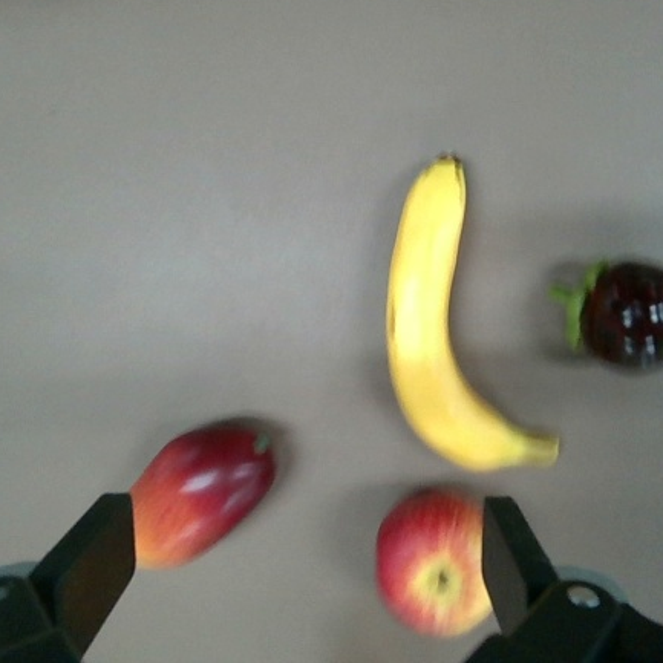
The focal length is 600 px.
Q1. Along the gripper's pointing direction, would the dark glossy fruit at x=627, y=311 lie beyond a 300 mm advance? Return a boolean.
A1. false

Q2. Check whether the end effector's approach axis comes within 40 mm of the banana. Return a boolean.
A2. false

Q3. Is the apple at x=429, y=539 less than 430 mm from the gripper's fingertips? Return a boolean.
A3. true

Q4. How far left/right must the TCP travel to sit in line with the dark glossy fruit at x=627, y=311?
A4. 157 mm right

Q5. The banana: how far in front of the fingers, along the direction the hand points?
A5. 174 mm

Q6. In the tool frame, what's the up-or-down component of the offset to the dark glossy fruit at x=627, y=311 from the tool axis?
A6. 45 mm up

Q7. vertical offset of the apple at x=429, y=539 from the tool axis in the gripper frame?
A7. 80 mm down

